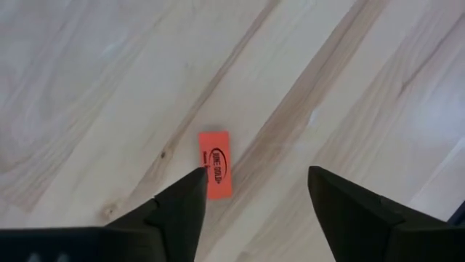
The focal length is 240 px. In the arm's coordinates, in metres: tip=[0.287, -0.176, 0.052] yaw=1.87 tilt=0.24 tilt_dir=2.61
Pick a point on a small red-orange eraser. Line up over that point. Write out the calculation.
Small red-orange eraser: pixel (213, 140)
Where the gripper would land: (233, 144)
Offset right in the image ≈ -0.014 m
Offset up in the image ≈ 0.004 m
Image right, in the arm's axes = (cos(yaw), sin(yaw)) = (cos(1.87), sin(1.87)) = (-0.295, 0.956)
Image up, in the arm's axes = (-sin(yaw), cos(yaw)) = (-0.956, -0.295)
Move = offset right · image right + offset up · image up = -0.014 · (-0.295, 0.956) + 0.004 · (-0.956, -0.295) = (0.000, -0.015) m
Target = tip + move = (0.287, -0.176) + (0.000, -0.015) = (0.287, -0.191) m
Distance to move = √(0.000² + (-0.015)²) = 0.015 m
Lined up before moving (within 0.02 m)? 0.015 < 0.02, so yes
